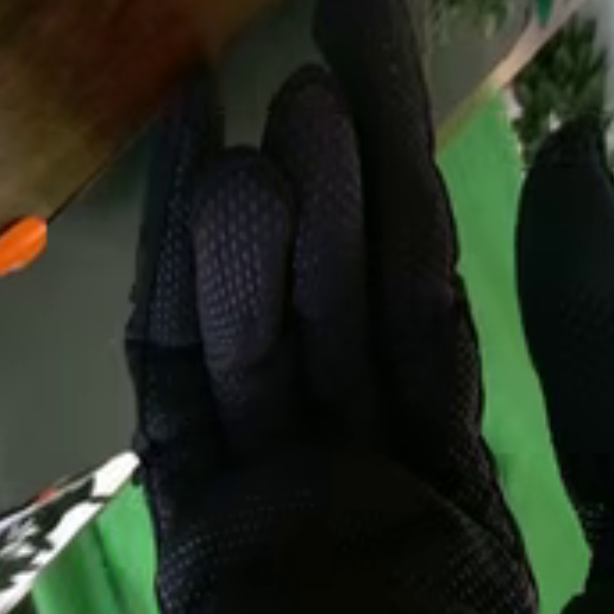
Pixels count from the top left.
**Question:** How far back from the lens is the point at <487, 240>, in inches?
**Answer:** 50.7 inches

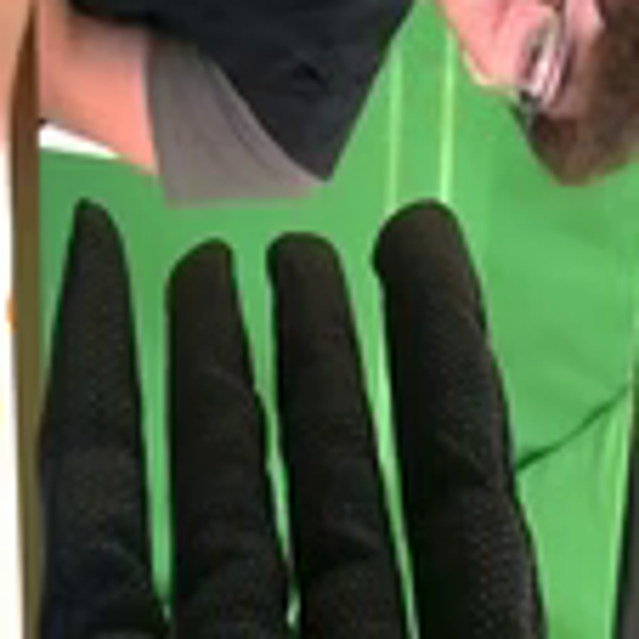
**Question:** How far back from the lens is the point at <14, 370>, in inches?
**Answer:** 16.4 inches

